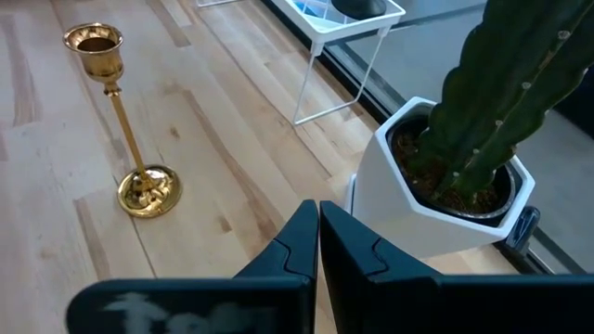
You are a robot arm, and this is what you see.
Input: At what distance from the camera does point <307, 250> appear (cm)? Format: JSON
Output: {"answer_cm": 6.9}
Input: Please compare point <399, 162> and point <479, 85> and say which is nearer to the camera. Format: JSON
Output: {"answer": "point <479, 85>"}
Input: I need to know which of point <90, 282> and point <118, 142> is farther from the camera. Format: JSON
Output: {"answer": "point <118, 142>"}
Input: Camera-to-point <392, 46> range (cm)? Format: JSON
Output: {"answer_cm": 217.5}
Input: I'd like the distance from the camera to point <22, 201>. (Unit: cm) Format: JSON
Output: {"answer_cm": 30.9}
